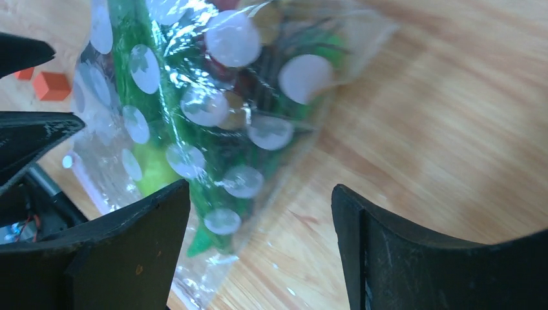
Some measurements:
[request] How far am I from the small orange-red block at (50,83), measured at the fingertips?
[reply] 31.5 centimeters
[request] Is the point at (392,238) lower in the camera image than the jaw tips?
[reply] yes
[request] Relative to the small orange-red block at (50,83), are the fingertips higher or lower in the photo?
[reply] lower
